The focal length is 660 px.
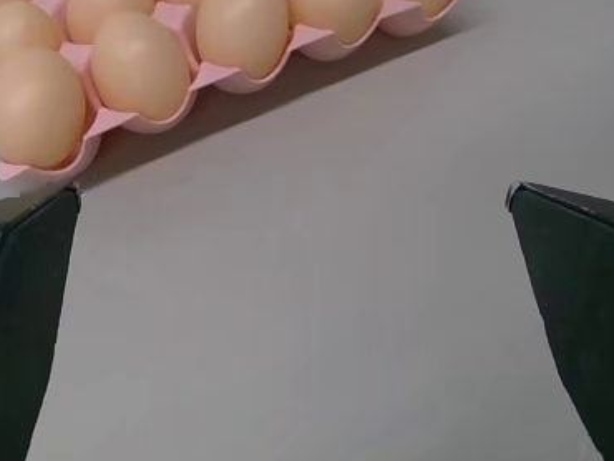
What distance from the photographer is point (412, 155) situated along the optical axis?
0.271m

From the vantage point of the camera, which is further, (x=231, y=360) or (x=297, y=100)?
(x=297, y=100)

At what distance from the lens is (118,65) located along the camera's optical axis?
0.245 m

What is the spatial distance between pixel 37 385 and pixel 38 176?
0.186 metres

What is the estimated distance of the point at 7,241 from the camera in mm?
71

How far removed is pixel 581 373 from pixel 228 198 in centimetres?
18.6

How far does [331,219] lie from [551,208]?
158 millimetres

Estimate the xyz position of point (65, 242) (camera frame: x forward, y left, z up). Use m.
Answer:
(0.090, 0.035, -0.002)

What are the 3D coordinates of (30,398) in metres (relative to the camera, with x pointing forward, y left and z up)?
(0.076, 0.033, -0.020)

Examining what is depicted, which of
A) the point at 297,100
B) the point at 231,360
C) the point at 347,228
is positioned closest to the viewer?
the point at 231,360

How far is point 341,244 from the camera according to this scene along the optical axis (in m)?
0.246

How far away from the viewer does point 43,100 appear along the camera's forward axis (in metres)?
0.239

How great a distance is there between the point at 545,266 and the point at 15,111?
8.13 inches

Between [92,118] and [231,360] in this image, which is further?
[92,118]

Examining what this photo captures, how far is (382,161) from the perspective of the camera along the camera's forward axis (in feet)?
0.883

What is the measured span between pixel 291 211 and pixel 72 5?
0.432ft

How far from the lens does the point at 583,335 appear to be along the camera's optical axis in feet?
0.292

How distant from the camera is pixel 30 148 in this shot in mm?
238

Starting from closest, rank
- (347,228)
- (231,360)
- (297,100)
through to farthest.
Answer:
1. (231,360)
2. (347,228)
3. (297,100)

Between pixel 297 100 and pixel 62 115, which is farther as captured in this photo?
pixel 297 100

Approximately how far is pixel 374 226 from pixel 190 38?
4.40 inches

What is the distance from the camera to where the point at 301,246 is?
0.245 meters

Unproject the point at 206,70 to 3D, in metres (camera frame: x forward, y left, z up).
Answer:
(0.256, 0.041, 0.065)
